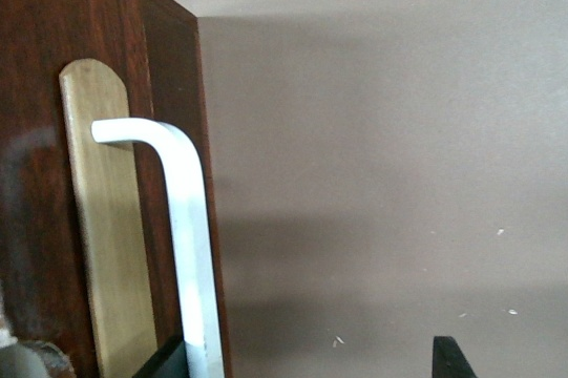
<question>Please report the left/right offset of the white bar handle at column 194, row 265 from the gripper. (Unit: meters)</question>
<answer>Left: 0.036 m.</answer>
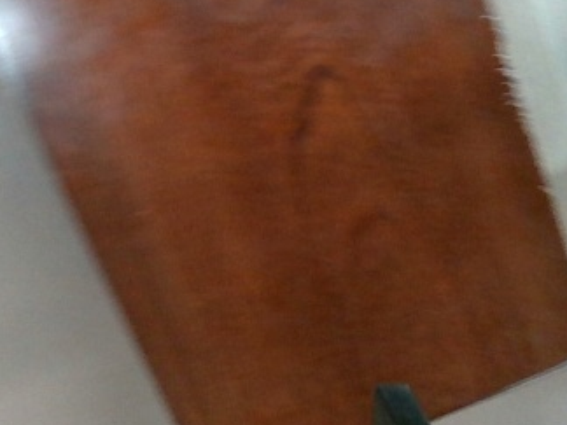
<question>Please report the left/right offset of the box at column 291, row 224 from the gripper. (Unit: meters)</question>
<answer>Right: 0.053 m.</answer>
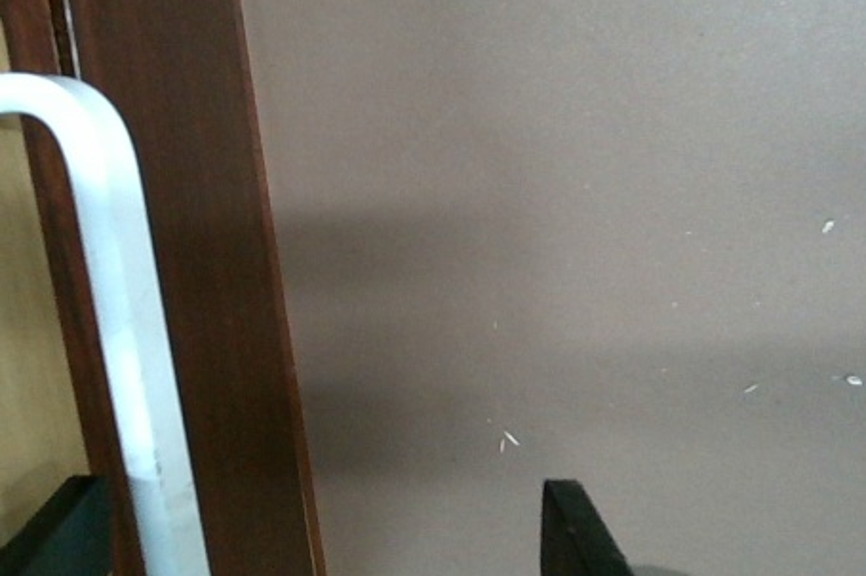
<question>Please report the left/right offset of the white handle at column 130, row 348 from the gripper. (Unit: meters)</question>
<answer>Left: 0.035 m.</answer>
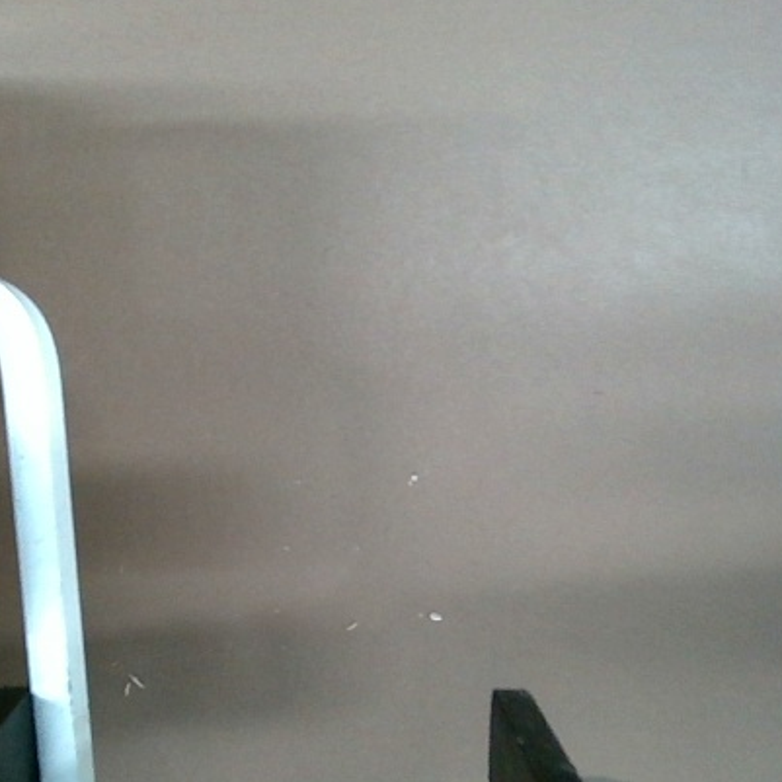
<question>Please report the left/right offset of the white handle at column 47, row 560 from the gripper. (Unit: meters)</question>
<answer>Left: 0.039 m.</answer>
